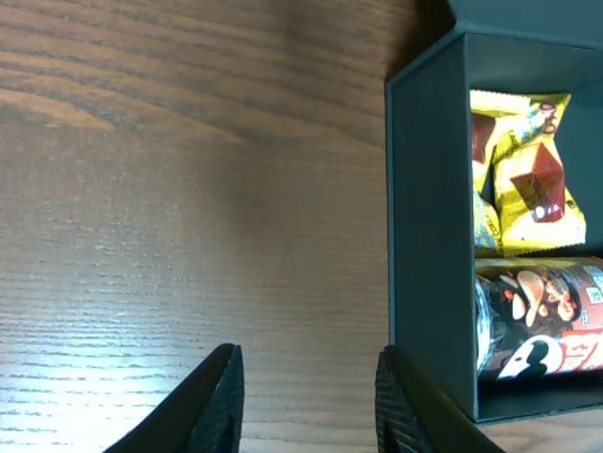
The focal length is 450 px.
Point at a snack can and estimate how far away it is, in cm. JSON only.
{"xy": [559, 319], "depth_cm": 21.9}
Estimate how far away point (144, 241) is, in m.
0.241
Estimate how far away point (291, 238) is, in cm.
26.2
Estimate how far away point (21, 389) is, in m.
0.222
